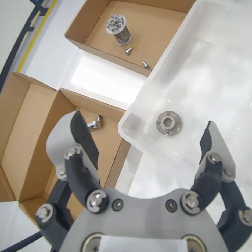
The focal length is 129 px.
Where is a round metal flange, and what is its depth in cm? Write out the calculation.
Pixel: (168, 123)
Opposite edges: (156, 123), (181, 123)
Apparent size = 181 - 156 = 25 px
True size: about 5.4 cm
Distance = focal length * true size / apparent size = 129 * 5.4 / 25 = 27.9 cm
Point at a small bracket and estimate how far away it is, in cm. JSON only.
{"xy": [94, 125], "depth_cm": 32.2}
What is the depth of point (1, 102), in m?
0.359
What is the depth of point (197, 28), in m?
0.270
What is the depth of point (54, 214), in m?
0.065
